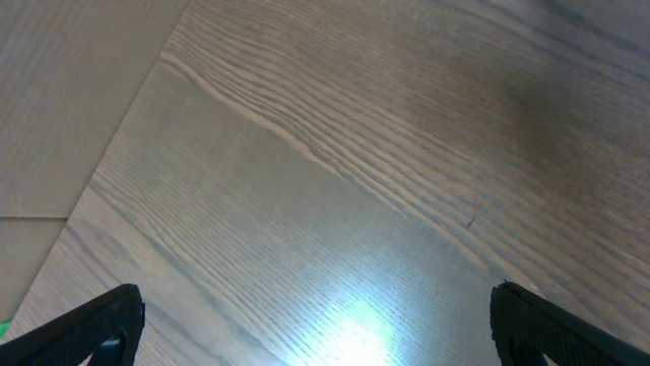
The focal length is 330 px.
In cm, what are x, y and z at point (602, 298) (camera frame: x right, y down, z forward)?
(22.1, 9.2, 26.2)

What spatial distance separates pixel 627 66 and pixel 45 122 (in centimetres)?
57.2

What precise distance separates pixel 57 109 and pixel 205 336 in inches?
11.91

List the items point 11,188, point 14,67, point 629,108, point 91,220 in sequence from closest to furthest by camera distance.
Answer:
1. point 629,108
2. point 14,67
3. point 11,188
4. point 91,220

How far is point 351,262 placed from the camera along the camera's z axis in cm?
32.4

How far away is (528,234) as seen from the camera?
282mm

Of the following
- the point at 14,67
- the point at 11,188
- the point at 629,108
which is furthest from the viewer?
the point at 11,188

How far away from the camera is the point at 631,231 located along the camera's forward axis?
261 mm

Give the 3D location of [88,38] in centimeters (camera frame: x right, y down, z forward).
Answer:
(-25.8, -15.7, 35.3)

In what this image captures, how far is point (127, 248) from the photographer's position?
40.8 centimetres

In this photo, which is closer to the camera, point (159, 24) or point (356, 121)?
point (356, 121)

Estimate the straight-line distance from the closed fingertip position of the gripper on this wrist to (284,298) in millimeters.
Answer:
263

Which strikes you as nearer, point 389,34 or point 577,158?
point 577,158

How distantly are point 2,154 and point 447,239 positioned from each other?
1.520 ft

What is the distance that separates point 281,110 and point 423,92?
0.150 metres

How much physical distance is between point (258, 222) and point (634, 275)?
0.334 meters

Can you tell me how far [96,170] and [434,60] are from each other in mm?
440

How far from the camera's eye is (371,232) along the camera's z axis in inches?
12.65

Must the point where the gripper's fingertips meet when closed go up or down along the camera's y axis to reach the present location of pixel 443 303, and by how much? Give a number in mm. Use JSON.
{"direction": "down", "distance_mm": 74}

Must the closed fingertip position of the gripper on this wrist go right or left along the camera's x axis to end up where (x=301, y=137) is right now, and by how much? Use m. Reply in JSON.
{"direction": "left", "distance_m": 0.027}

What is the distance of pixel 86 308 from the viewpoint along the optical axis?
7.3 cm

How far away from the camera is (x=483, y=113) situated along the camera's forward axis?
30.2 cm

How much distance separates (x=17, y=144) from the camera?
0.353m

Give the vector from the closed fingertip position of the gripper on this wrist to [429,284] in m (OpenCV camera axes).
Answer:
(0.094, 0.058, 0.206)

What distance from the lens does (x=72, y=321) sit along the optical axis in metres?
0.069

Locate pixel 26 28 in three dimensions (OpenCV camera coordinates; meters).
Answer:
(-0.285, -0.146, 0.310)

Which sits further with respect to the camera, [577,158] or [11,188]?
[11,188]
